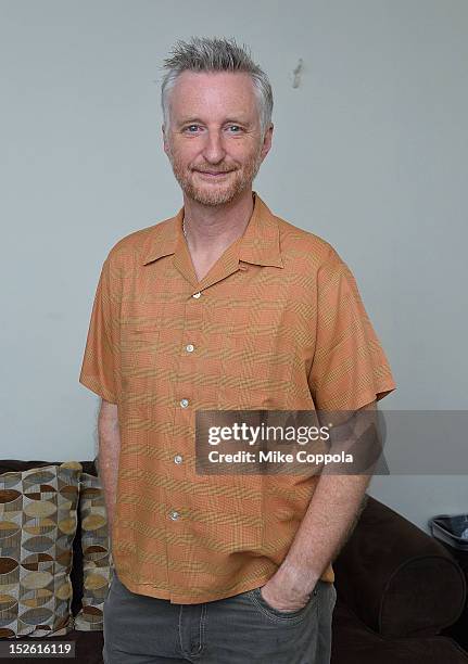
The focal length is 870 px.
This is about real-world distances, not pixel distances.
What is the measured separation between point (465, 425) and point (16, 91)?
6.49 ft

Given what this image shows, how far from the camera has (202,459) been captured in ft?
4.99

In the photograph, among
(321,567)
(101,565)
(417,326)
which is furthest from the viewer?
(417,326)

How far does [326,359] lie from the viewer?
5.08 feet

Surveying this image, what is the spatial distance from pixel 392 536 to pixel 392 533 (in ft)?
0.07

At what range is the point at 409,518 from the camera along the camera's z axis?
321 centimetres

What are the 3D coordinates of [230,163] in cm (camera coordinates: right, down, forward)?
(-1, -29, 151)

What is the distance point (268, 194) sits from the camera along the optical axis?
2.92m

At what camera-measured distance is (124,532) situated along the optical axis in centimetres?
161

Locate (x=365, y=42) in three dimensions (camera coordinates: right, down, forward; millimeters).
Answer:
(450, -992, 2969)

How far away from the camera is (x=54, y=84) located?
112 inches

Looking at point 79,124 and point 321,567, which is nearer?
point 321,567

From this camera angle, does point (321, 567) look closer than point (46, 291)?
Yes

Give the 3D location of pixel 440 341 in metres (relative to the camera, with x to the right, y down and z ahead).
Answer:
(0.74, 0.03, 3.13)

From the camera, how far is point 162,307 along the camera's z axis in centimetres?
159

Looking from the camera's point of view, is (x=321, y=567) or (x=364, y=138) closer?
(x=321, y=567)

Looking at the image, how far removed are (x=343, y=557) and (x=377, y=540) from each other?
14cm

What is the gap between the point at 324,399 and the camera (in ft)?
5.16

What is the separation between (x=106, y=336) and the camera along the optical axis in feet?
5.75

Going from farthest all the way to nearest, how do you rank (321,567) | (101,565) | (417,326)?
(417,326), (101,565), (321,567)

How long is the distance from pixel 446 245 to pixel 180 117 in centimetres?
179

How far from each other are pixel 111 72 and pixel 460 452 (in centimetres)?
183

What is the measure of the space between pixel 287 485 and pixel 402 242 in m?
1.69
